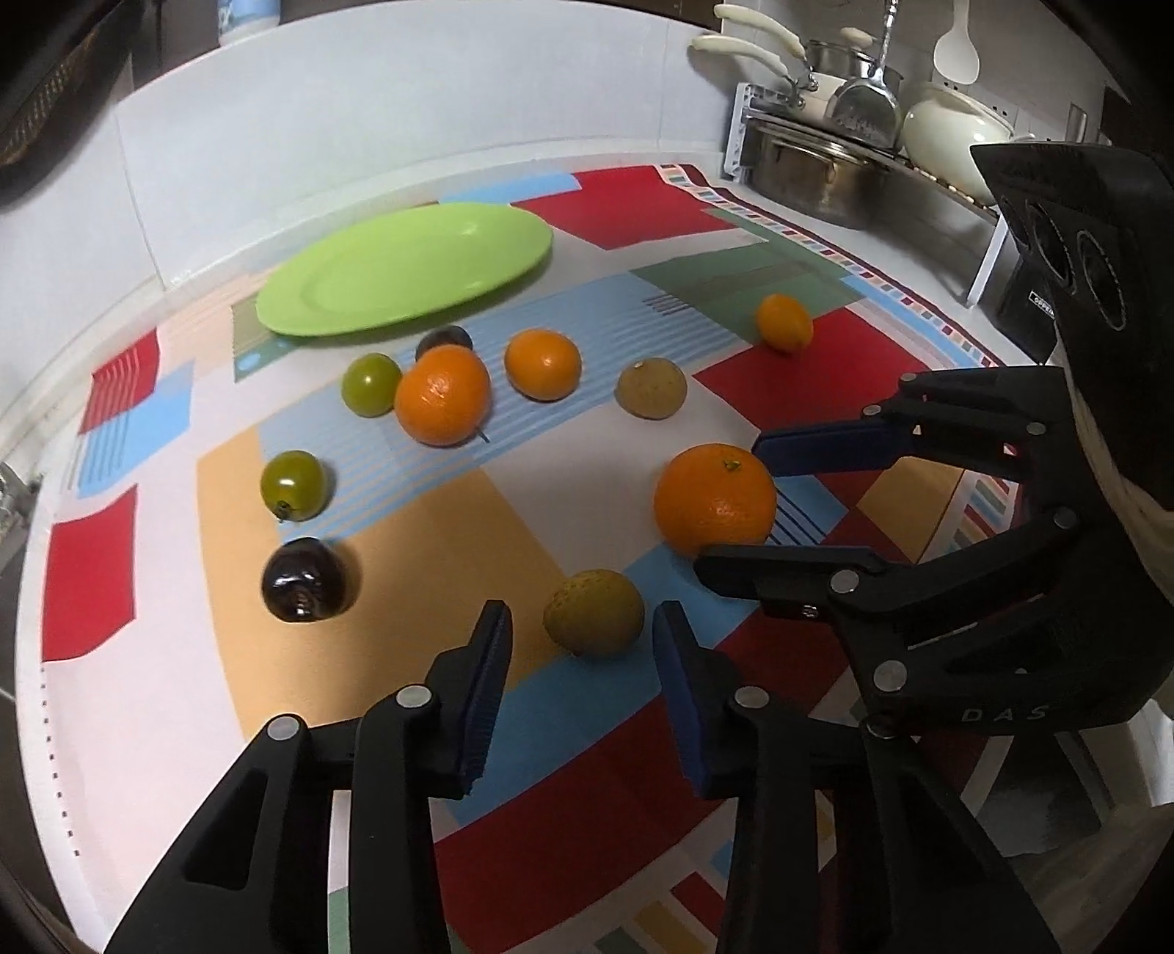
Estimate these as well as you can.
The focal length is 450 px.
Quick check: width of the yellowish-brown fruit at (593, 614) in inches?
Around 1.0 in across.
From the camera, how far is the green plate in inches?
11.1 in or so.
Based on this photo, what's the distance between the yellowish-brown fruit at (593, 614) and the orange at (715, 492) in inches?
That's roughly 2.0 in.
